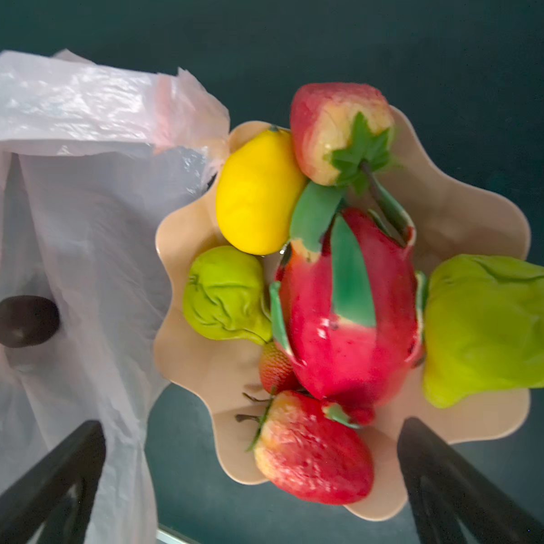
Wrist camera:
From the camera's view, to catch the green fruit seen at column 507, row 325 before it topples sideways into the dark purple fruit seen at column 26, row 322, put the support on its left or right side?
Answer: left
If a function returns true when its first argument is farther from the camera, does `check(the green fruit seen at column 507, row 325, the dark purple fruit seen at column 26, row 322)` return true?
Answer: no
If the red strawberry seen at column 274, row 365 rolls and bumps the dark purple fruit seen at column 26, row 322, does the dark purple fruit seen at column 26, row 322 get pushed right or left as the camera sees it?
Answer: left
If my eyes are on the red strawberry seen at column 274, row 365 and I'm where the camera is, should I glance right or left to spot the green fruit seen at column 507, row 325?
Answer: right
Stretching a string straight from the camera to each, which of the red strawberry seen at column 274, row 365 or the dark purple fruit seen at column 26, row 322 needs more string?
Answer: the dark purple fruit
